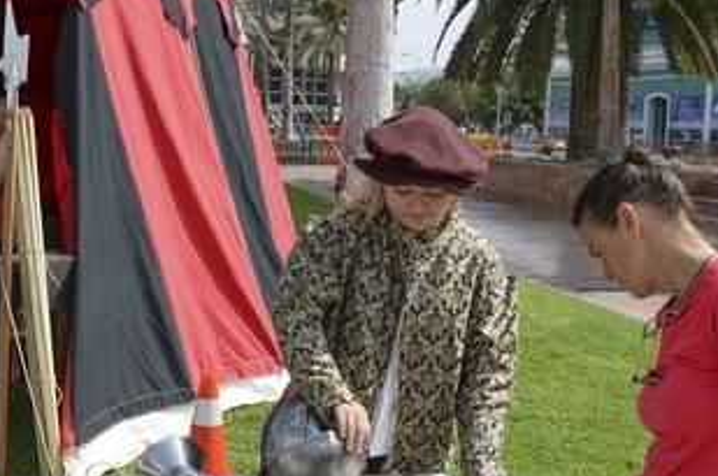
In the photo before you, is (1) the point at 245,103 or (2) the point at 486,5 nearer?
(1) the point at 245,103

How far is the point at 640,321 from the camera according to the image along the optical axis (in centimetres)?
950

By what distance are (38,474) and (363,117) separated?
447 cm

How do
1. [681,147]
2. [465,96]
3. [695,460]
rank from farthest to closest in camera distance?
1. [465,96]
2. [681,147]
3. [695,460]

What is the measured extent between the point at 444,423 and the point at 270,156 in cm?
451

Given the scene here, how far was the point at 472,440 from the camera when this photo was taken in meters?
2.59

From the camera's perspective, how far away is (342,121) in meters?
8.70

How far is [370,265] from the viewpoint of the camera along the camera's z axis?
2604mm

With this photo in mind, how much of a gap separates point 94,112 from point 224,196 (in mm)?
1063

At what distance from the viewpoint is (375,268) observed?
2.60 meters

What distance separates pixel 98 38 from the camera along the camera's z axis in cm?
528

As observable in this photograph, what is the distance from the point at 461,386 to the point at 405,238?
377mm

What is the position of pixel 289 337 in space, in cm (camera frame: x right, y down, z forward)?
(-16, 23, 254)

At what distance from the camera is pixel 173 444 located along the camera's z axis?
8.43ft

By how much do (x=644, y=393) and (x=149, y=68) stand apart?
3956 millimetres

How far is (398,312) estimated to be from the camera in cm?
260

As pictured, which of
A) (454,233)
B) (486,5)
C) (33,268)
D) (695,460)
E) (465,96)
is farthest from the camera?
(465,96)

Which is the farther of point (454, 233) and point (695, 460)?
point (454, 233)

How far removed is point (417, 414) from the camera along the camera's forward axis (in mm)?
2665

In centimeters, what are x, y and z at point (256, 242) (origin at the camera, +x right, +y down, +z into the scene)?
(-60, 3, 647)

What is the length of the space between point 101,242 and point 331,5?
49897 millimetres

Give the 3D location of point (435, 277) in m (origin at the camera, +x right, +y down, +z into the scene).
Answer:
(0.17, 0.09, 2.58)
